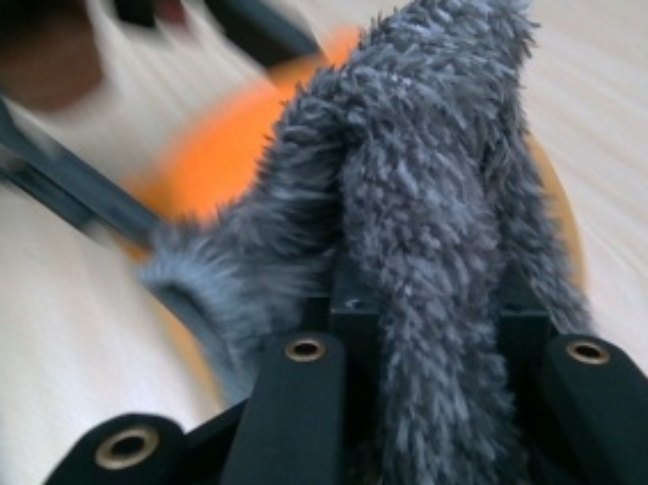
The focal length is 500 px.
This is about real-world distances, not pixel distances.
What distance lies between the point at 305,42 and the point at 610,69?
0.26 meters

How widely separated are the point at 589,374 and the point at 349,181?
1.82 inches

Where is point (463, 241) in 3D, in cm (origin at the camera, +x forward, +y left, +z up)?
(7.3, -2.1, 0.0)

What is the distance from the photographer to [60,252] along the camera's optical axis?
261 millimetres

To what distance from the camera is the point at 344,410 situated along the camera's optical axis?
59mm

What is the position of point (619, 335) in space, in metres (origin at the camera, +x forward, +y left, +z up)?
(0.197, -0.123, -0.039)

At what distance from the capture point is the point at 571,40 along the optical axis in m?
0.34

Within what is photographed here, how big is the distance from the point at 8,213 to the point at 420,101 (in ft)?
0.91

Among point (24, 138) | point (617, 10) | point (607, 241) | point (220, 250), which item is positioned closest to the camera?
point (220, 250)

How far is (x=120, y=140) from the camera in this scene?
1.038 ft

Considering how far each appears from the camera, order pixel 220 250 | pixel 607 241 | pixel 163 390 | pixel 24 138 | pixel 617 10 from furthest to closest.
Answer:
pixel 617 10 > pixel 607 241 > pixel 163 390 > pixel 24 138 > pixel 220 250

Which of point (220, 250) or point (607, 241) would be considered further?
point (607, 241)

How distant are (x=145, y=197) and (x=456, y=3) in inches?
9.19

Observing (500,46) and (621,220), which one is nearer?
(500,46)

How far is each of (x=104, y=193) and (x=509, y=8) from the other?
0.10 meters

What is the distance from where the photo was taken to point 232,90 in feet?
1.12

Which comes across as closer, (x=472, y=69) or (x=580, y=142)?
(x=472, y=69)

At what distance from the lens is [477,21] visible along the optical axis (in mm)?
80

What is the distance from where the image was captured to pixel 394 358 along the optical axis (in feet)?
0.23

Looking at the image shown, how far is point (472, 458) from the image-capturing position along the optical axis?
6.6 centimetres

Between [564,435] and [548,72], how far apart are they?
12.56 inches

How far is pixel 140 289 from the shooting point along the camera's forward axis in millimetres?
240

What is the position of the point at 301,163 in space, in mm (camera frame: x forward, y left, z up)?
(90, 4, 14)
